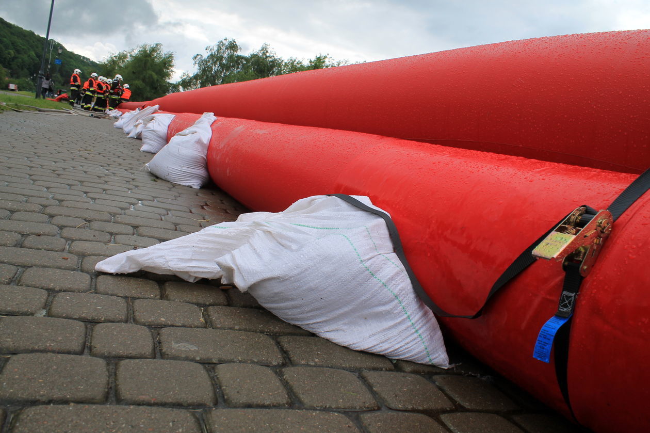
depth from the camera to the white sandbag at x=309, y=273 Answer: 106.0 cm
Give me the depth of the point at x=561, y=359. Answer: 85.5 cm
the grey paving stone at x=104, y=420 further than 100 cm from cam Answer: No
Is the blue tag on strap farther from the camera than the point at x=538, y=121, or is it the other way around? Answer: The point at x=538, y=121
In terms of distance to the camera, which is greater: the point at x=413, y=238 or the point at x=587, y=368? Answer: The point at x=413, y=238
